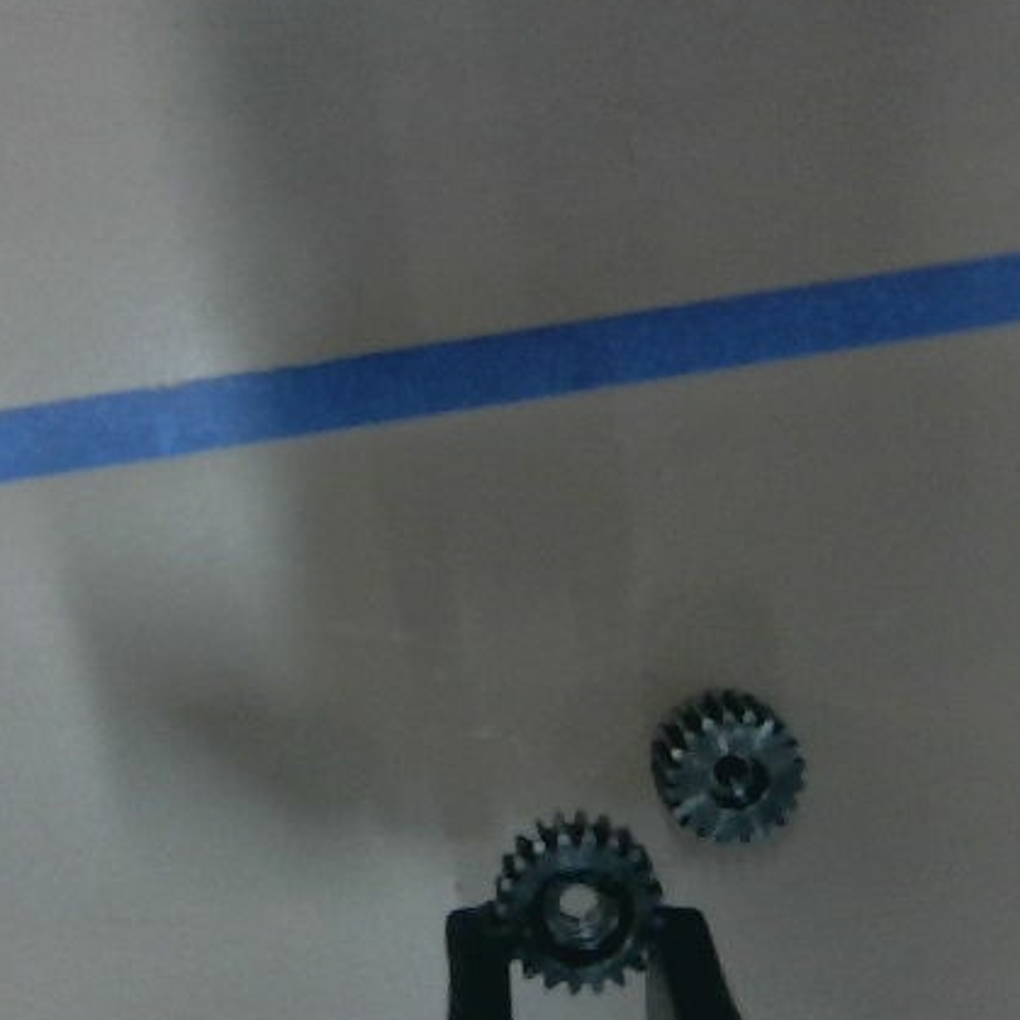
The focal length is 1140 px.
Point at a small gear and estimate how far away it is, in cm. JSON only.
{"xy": [729, 765], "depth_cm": 18.3}
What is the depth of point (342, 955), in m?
0.193
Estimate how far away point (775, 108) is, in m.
0.165
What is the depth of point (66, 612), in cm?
16.9
